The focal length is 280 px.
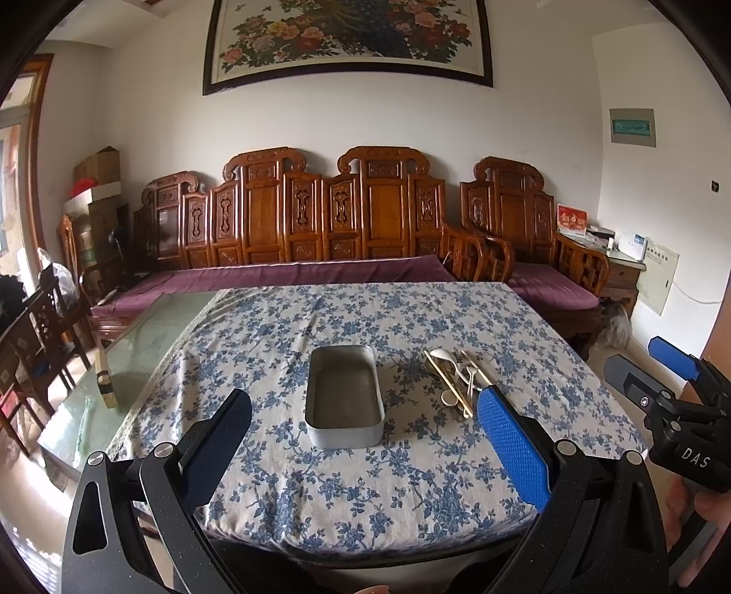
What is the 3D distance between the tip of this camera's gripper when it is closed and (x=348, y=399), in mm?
392

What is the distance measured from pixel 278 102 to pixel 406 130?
0.777 metres

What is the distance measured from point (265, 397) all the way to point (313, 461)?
177mm

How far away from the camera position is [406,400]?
1.627 feet

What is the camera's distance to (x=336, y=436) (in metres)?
0.383

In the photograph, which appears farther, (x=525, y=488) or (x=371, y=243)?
(x=371, y=243)

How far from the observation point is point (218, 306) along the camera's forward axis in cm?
82.2

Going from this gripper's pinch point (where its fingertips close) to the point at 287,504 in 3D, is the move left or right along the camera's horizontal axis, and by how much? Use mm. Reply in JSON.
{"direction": "left", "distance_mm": 107}

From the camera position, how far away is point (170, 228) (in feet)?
4.849

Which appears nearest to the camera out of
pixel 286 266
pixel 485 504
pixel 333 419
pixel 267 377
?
pixel 485 504

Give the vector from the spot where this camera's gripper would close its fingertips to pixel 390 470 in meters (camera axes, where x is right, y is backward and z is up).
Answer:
(0.038, -0.236, -0.201)

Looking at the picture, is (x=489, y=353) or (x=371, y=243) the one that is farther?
(x=371, y=243)

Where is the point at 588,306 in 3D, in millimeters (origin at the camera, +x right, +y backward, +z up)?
(1103, -1068, 24)

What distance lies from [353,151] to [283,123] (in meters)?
0.465

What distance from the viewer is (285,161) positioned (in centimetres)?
140.3

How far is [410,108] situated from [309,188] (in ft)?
2.511

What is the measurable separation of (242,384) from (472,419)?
451 millimetres

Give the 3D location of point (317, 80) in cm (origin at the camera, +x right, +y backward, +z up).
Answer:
(-27.8, -121.0, 133.9)

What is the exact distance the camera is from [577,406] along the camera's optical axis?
0.432 m

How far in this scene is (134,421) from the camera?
1.289ft

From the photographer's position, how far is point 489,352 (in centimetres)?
61.6

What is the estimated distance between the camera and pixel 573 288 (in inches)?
46.65

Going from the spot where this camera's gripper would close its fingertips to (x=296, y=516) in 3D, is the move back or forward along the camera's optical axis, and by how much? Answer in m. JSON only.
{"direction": "forward", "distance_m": 0.164}

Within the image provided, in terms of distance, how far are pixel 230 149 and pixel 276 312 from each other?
4.205 ft

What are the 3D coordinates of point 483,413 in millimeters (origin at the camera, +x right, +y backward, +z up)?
(51, -108, -44)

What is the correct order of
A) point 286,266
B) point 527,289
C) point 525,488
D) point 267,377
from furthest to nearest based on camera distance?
point 286,266 > point 527,289 > point 267,377 > point 525,488

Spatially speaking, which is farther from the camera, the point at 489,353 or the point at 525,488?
the point at 489,353
